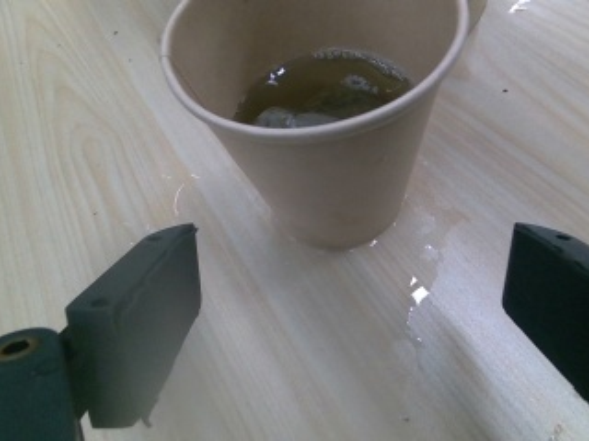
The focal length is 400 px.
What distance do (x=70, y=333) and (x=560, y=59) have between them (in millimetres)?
214

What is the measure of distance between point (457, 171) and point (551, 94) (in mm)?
59

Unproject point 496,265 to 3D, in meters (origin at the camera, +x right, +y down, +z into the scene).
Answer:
(0.073, 0.016, 0.140)

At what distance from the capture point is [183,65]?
106 mm

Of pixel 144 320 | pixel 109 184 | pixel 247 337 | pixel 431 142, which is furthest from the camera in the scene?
pixel 109 184

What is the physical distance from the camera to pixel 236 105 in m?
0.134

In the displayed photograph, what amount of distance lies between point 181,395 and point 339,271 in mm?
71

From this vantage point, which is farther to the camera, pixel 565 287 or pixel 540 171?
pixel 540 171

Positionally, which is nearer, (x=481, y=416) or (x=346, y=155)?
(x=346, y=155)

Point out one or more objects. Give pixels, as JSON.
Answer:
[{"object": "paper cup", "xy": [323, 118]}]

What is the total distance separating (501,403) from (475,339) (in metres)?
0.020

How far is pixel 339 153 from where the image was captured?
87 mm

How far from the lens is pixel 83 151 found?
0.677ft

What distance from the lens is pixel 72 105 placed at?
22.5 centimetres

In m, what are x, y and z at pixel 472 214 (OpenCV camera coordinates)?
(0.069, -0.002, 0.151)

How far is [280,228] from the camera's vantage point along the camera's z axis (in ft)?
0.538

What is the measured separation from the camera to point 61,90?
0.233 metres

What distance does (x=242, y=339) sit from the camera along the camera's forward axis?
146 millimetres
